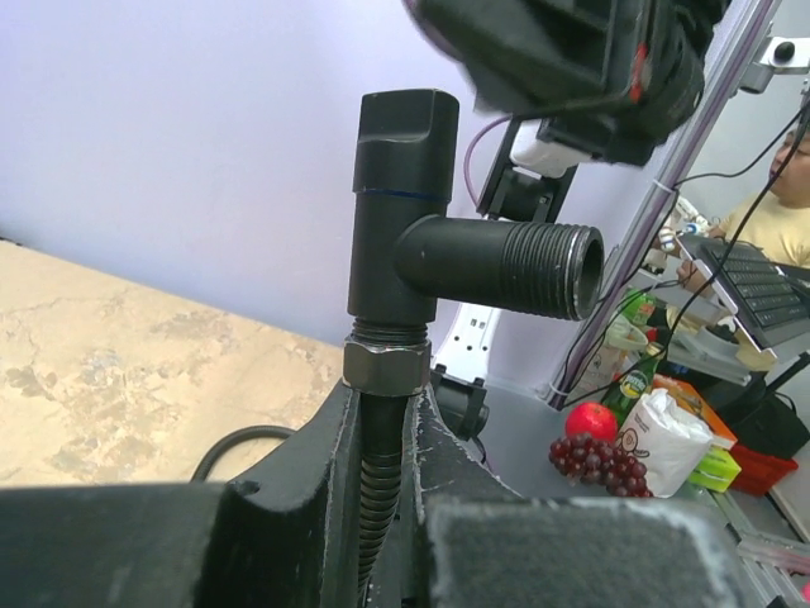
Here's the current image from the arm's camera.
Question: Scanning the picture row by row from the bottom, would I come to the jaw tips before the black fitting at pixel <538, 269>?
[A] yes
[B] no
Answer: [A]

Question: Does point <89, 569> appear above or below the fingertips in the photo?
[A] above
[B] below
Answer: [B]

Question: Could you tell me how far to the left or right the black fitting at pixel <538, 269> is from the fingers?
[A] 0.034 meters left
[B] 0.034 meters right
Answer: [B]

